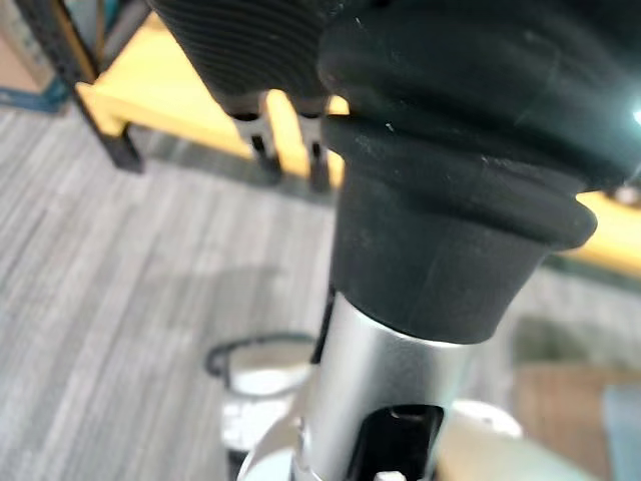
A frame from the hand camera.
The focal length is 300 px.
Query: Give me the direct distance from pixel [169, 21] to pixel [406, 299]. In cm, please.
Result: Approximately 10.6 cm.
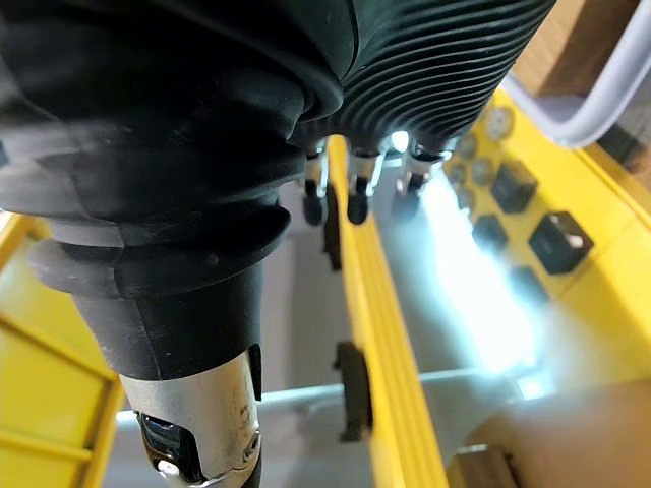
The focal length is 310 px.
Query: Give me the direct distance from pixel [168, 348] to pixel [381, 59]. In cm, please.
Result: Approximately 8.3 cm.
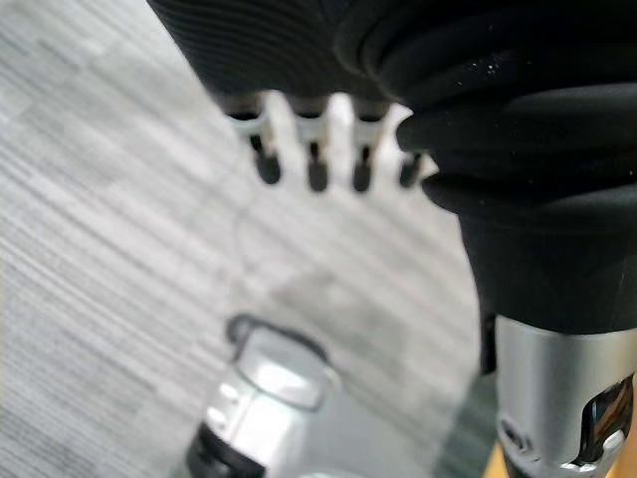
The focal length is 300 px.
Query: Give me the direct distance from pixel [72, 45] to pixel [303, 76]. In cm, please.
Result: Approximately 67.1 cm.
